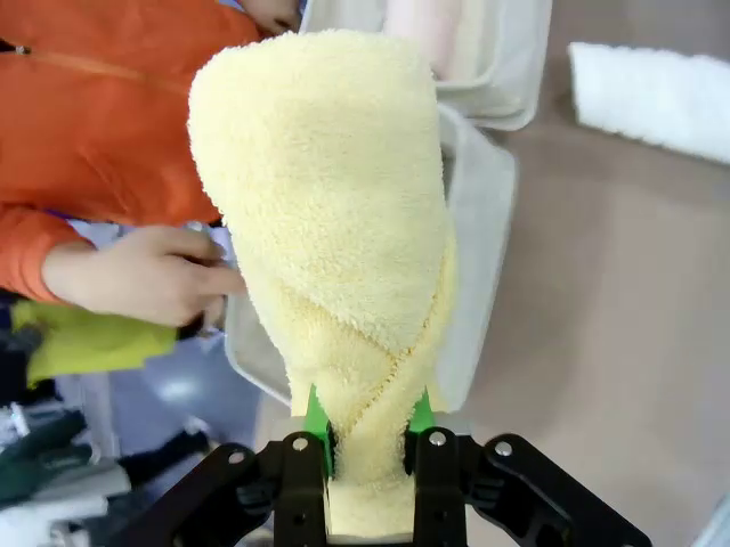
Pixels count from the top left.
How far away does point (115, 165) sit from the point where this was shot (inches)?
Around 19.9 in.

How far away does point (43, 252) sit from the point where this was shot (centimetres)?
Roughly 34.0 cm.

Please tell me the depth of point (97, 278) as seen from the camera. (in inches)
12.3 in from the camera.

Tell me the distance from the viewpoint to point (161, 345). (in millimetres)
Close to 1615 mm.

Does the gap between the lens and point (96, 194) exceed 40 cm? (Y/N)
Y

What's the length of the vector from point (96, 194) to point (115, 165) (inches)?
That's roughly 2.0 in.

